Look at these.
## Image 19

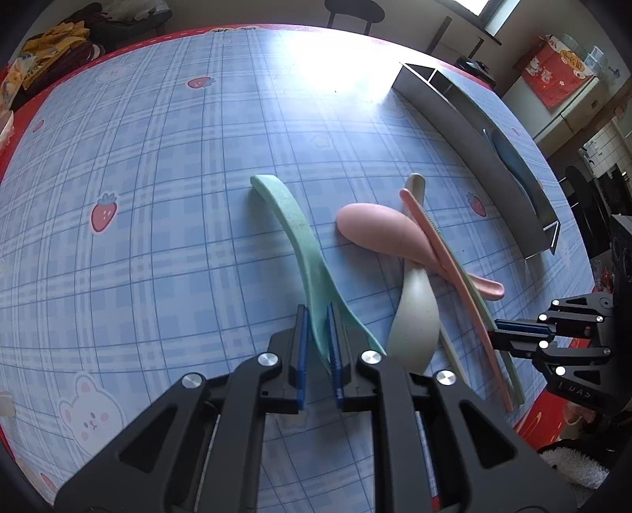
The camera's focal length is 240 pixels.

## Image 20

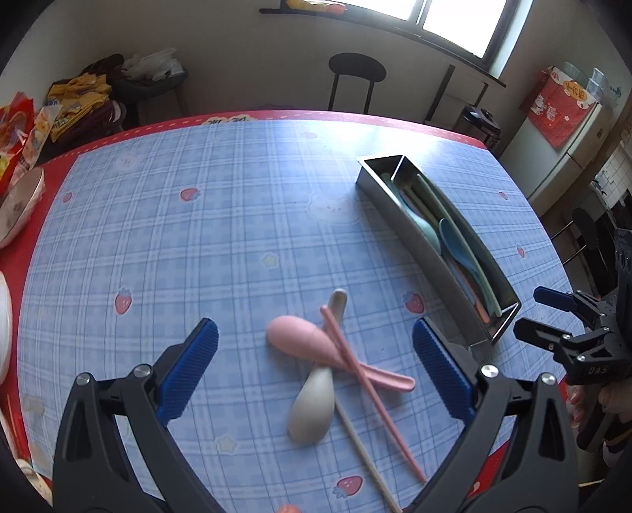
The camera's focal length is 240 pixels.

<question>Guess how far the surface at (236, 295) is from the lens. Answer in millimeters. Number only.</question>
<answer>231</answer>
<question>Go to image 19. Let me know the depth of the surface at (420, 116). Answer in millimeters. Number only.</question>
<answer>242</answer>
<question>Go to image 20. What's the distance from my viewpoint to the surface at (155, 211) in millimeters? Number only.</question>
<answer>265</answer>
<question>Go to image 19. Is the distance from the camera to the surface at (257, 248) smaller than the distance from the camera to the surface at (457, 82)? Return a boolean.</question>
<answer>true</answer>
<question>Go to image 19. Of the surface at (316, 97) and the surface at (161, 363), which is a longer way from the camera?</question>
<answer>surface at (316, 97)</answer>
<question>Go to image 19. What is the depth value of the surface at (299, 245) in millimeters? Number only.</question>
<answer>126</answer>
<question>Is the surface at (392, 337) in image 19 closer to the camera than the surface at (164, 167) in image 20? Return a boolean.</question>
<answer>true</answer>
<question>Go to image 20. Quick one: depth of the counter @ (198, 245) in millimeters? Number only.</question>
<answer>252</answer>
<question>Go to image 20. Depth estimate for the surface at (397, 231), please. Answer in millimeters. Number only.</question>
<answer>300</answer>
